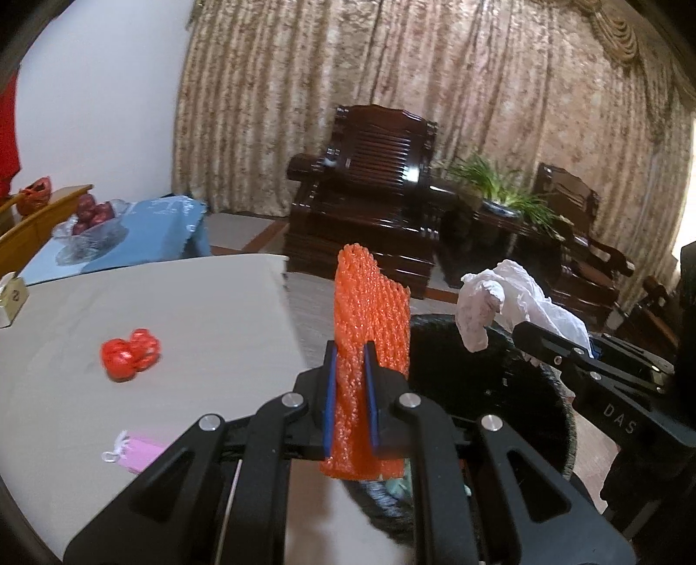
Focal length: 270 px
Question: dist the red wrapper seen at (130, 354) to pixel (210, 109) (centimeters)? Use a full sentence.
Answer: The red wrapper seen at (130, 354) and pixel (210, 109) sit about 233.7 cm from each other.

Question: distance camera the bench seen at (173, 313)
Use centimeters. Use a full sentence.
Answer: From the viewpoint of this photo, the bench seen at (173, 313) is 35.8 cm away.

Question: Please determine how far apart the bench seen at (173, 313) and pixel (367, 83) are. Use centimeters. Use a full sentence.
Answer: The distance from the bench seen at (173, 313) to pixel (367, 83) is 191.1 cm.

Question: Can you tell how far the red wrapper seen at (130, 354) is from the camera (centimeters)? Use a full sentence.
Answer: The red wrapper seen at (130, 354) has a depth from the camera of 24.0 cm.

